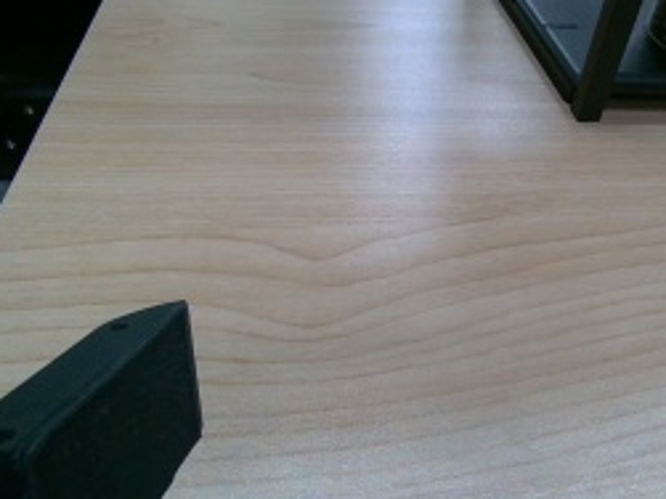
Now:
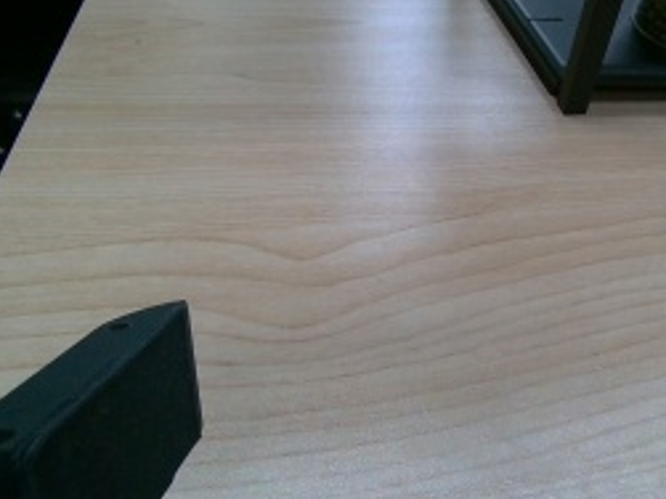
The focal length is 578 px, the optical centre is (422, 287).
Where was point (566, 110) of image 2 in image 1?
[580, 117]
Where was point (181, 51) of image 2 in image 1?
[199, 51]
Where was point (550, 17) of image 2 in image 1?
[565, 24]
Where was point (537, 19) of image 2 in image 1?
[552, 26]
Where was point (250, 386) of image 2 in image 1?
[264, 383]
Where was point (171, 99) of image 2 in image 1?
[188, 98]
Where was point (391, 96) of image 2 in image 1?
[406, 100]
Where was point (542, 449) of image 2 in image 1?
[554, 454]
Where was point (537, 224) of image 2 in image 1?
[550, 229]
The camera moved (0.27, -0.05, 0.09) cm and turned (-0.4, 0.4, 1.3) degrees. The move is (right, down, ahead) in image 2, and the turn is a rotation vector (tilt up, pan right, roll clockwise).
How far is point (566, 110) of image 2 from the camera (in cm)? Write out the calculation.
Same point in image 1: (580, 117)
Lens distortion: small
Corrected for the turn = (580, 117) rotated by (0.4, -0.4, -1.3) degrees = (572, 109)
Disparity in x = 572 − 566 = 6 px, too small to triangulate
Estimated depth ≈ 23.1 cm
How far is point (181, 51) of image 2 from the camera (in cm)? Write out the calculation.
Same point in image 1: (199, 51)
Lens distortion: small
Corrected for the turn = (199, 51) rotated by (0.4, -0.4, -1.3) degrees = (188, 51)
Disparity in x = 188 − 181 = 7 px, too small to triangulate
Estimated depth ≈ 24.4 cm
